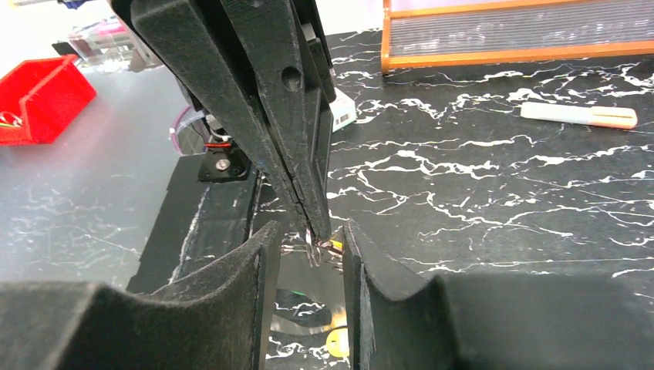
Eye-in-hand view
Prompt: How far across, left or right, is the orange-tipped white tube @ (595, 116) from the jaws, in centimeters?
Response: 32.9 cm right

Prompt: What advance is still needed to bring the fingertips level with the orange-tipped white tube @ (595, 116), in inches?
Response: 9.1 in

